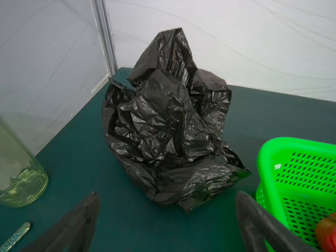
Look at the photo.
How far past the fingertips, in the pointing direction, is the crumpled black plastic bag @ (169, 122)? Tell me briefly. About 15.8 cm, forward only.
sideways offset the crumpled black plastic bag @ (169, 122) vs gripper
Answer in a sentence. That's 0.2 cm right.
